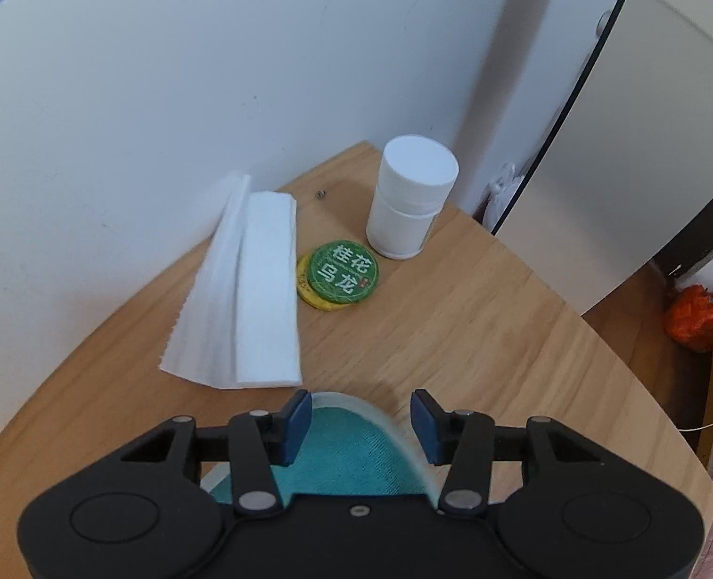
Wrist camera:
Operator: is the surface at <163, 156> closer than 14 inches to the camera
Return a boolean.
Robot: True
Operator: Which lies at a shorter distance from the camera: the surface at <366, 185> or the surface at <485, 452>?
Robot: Closer: the surface at <485, 452>
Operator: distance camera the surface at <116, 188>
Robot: I'd say 5.2 inches.
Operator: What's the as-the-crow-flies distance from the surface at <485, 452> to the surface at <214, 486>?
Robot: I get 4.8 inches.
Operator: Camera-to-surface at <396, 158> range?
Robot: Roughly 6.4 inches from the viewpoint.
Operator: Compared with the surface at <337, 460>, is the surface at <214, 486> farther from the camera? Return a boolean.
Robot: False
